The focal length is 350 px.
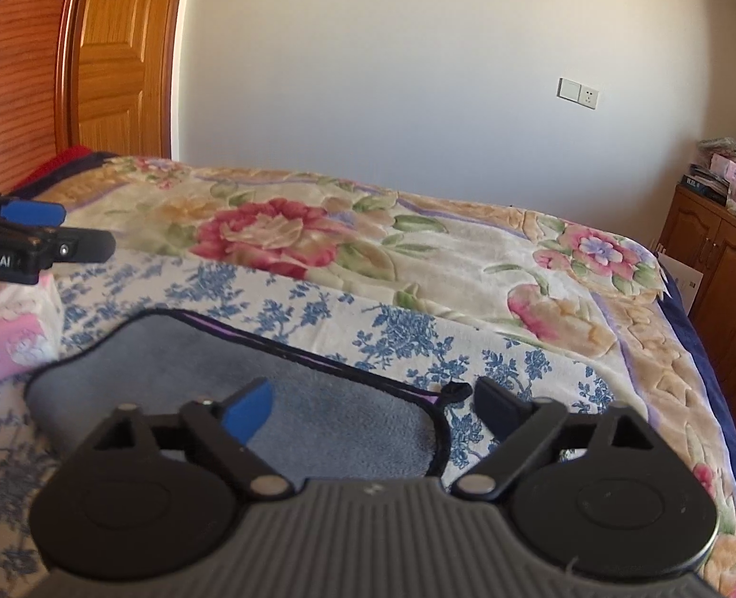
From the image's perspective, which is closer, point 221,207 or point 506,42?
point 221,207

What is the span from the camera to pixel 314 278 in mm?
420

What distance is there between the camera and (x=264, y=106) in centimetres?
144.0

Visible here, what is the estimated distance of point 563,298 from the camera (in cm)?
47.4

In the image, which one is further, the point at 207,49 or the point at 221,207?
the point at 207,49

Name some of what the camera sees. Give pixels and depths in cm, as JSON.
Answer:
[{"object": "wooden door", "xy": [121, 78], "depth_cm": 109.0}, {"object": "blue-and-white floral cloth", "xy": [387, 330], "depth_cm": 34.2}, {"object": "grey-blue towel", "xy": [287, 396], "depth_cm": 24.8}]

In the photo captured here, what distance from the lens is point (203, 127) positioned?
5.118 ft

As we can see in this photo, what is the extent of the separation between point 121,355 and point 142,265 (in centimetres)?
19.8

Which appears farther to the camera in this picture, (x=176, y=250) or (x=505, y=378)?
(x=176, y=250)

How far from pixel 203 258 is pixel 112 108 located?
1.416m

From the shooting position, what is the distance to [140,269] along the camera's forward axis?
0.387 metres

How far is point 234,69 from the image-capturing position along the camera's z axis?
4.474 ft

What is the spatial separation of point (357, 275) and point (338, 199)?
10.58 inches

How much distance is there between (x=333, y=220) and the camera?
619 mm

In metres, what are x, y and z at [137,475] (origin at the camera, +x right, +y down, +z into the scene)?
(-0.045, 0.034, 0.051)

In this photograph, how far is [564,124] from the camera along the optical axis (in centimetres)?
114.2

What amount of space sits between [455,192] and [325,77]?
770 mm

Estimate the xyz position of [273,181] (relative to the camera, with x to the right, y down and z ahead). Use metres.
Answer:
(-0.213, -0.262, 0.740)
